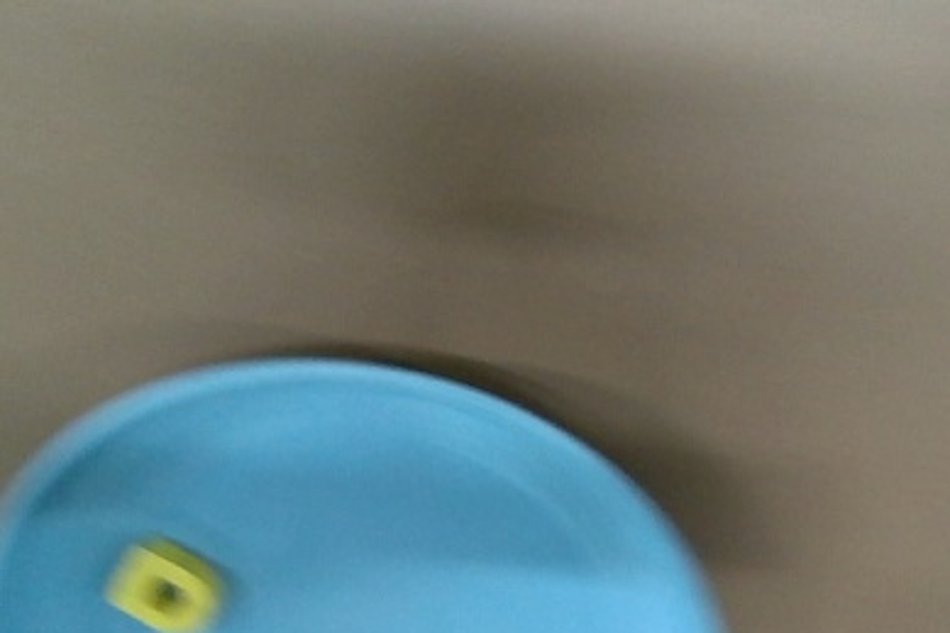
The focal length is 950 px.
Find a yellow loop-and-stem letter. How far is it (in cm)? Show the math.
Pixel: (159, 590)
Endpoints: (122, 563), (216, 615)
Span in pixels = sqrt((216 - 122)**2 + (615 - 563)**2) = 107 px
True span ~ 2.9 cm
Distance = focal length * true span / span in pixels = 950 * 2.9 / 107 = 25.7 cm
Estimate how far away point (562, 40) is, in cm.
20.4
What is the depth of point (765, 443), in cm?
24.9
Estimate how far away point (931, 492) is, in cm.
25.7
